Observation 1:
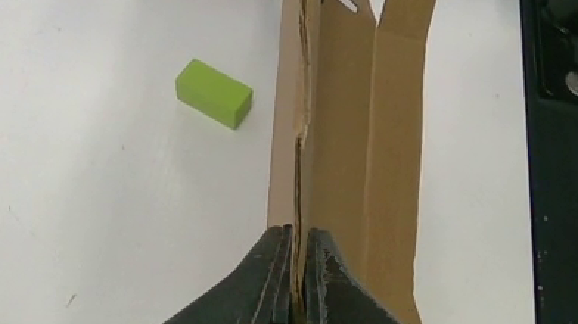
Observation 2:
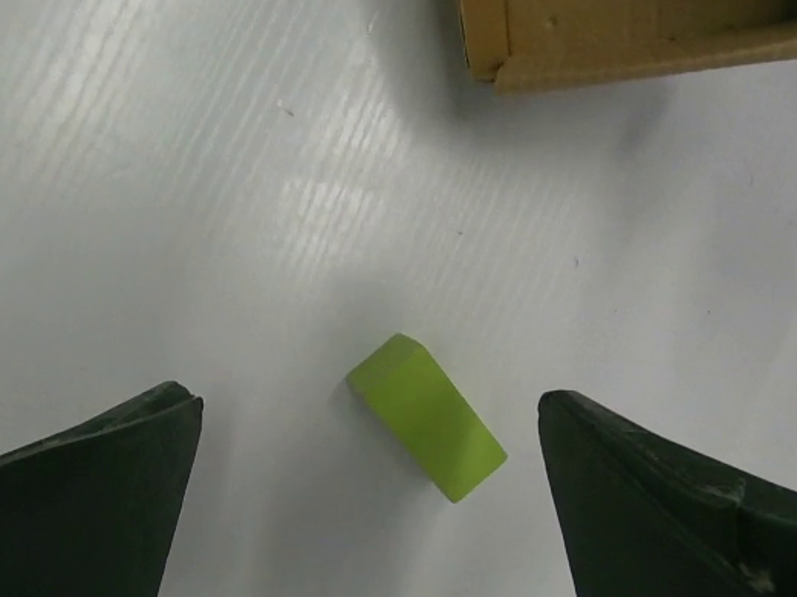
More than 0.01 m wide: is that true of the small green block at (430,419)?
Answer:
yes
